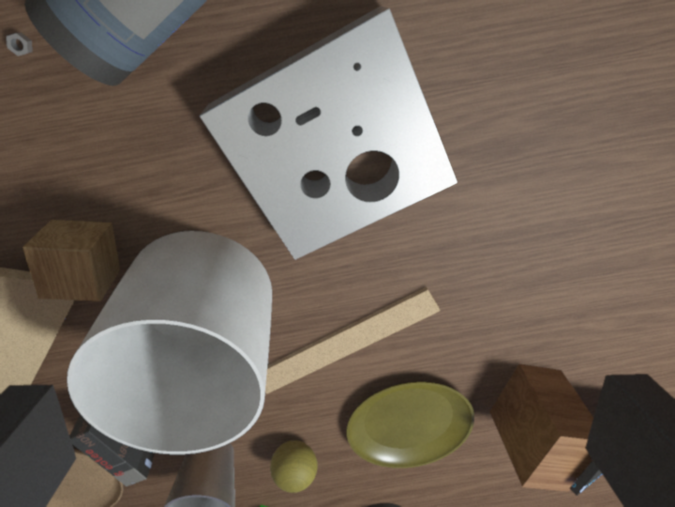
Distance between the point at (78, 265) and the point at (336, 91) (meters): 0.24
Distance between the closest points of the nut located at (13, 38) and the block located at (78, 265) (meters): 0.13
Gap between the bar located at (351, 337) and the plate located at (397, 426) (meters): 0.06
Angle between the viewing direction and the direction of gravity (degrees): 31
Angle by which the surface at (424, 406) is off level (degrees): 0
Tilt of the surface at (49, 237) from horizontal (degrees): 90
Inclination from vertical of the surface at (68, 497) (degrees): 89
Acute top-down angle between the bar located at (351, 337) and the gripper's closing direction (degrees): 30
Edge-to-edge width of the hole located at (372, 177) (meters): 0.04
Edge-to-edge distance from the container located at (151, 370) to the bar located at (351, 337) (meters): 0.05
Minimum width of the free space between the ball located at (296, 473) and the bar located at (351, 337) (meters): 0.08
